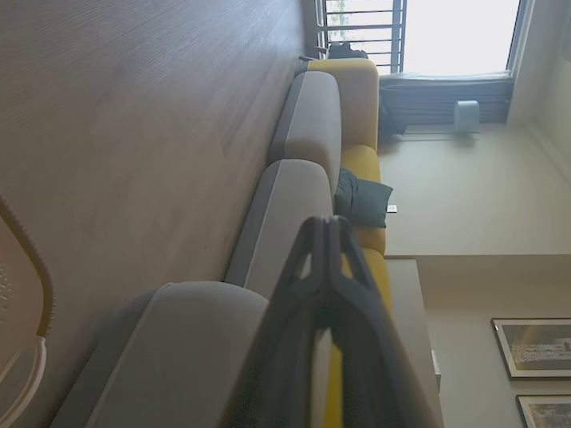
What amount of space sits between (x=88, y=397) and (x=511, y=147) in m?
3.495

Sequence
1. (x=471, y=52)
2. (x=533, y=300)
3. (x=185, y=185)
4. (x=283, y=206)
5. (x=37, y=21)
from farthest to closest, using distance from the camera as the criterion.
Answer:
(x=471, y=52), (x=533, y=300), (x=283, y=206), (x=185, y=185), (x=37, y=21)

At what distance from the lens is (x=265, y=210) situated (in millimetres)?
1540

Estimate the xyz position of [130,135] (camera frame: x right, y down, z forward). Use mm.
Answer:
(-335, -173, 883)

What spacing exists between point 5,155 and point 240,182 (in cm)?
101.2

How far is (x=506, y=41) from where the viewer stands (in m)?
3.183

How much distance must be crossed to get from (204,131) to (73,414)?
33.48 inches

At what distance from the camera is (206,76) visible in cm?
126.2

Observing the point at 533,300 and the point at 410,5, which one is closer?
the point at 533,300

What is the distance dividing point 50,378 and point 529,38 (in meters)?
3.771

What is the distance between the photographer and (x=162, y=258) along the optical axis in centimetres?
104.1

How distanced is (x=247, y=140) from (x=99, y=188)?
3.102 feet

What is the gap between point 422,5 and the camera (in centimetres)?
310.9

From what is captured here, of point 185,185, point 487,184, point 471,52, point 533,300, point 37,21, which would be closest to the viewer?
point 37,21

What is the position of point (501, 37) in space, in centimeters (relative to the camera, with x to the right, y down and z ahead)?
(192.1, -158.6, 316.6)

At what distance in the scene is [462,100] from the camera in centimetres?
335.9

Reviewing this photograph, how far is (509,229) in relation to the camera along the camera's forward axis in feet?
8.082

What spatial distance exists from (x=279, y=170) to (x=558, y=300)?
198.8 centimetres

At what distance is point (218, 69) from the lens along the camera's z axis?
4.438 ft

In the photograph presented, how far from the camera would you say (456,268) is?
7.932ft

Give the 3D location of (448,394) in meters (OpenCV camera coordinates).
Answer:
(0.832, 0.931, 1.982)

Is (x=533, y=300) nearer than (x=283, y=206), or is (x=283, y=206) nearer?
(x=283, y=206)

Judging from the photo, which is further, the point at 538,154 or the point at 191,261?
the point at 538,154
